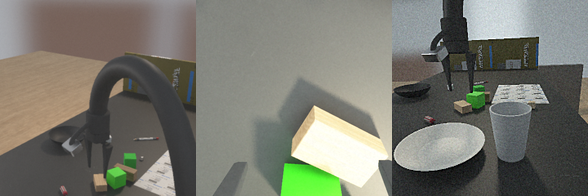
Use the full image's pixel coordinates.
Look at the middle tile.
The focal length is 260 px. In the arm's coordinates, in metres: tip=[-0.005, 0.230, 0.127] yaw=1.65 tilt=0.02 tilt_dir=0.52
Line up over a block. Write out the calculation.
Block: pixel (337, 147)
Going straight down, the gripper lands at: (310, 104)
Error right in the image ≈ 0.019 m
Error up in the image ≈ -0.025 m
Image right, in the arm's axes = (cos(yaw), sin(yaw)) = (cos(1.65), sin(1.65)) = (-0.079, 0.997)
Image up, in the arm's axes = (-sin(yaw), cos(yaw)) = (-0.997, -0.079)
Move = error right × image right + error up × image up = 0.019 × (-0.079, 0.997) + (-0.025) × (-0.997, -0.079) = (0.023, 0.021) m
Goal = tip + move = (-0.005, 0.230) + (0.023, 0.021) = (0.018, 0.251) m
Length of the move = √(0.023² + 0.021²) = 0.031 m
Lined up before moving (within 0.02 m)? 0.031 ≥ 0.02, so no
